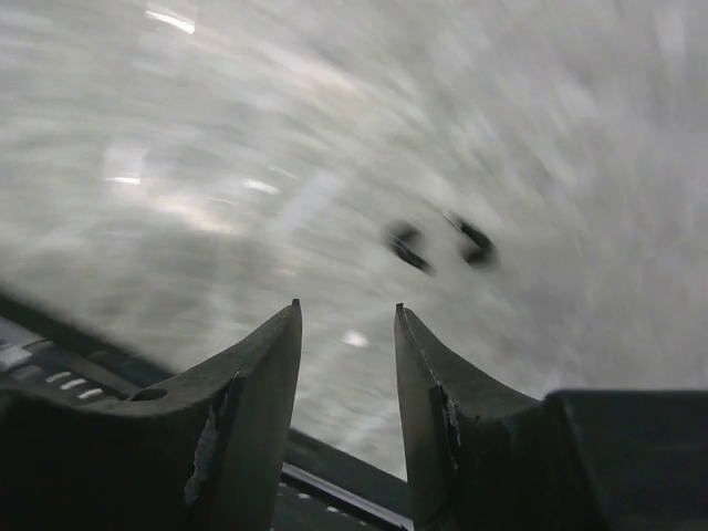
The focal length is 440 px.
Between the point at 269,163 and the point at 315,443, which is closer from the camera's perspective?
the point at 269,163

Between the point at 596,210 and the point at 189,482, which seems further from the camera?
the point at 596,210

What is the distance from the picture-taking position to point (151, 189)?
0.267 meters

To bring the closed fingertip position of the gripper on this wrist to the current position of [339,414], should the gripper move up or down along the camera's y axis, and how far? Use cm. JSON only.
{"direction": "down", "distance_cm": 7.7}

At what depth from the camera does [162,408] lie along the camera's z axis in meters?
0.062

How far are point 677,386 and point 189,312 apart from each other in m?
0.296

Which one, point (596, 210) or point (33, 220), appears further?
point (33, 220)

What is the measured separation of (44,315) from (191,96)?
0.180 m

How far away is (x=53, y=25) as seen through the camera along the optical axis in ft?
0.845

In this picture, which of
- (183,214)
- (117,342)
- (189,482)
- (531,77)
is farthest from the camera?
(117,342)

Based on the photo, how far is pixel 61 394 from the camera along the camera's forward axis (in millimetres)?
298

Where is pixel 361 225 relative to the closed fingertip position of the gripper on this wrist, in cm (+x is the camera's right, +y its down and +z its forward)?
(0.5, -4.1, 10.6)

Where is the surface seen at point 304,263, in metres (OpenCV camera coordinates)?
(-0.034, 0.000, 0.263)

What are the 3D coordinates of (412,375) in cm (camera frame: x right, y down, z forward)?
(1.1, 2.6, 9.9)

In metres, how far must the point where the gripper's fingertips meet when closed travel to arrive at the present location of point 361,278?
0.111

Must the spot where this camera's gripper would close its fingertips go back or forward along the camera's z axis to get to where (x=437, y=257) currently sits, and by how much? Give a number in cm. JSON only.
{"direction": "forward", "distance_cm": 10.3}

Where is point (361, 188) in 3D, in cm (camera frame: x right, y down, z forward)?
(0.0, -4.3, 25.2)

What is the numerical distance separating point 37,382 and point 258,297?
0.175 metres

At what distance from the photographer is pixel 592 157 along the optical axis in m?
0.235

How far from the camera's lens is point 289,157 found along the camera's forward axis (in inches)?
9.99

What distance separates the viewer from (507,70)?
23.3 cm

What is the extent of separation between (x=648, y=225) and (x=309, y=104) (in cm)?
20.0

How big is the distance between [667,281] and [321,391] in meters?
0.211

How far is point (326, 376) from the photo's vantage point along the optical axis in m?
0.273

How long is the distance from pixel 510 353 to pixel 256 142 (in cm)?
19.5

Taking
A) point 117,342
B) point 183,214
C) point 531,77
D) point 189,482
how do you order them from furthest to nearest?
point 117,342 > point 183,214 > point 531,77 > point 189,482

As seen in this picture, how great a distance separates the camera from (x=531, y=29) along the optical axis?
228mm
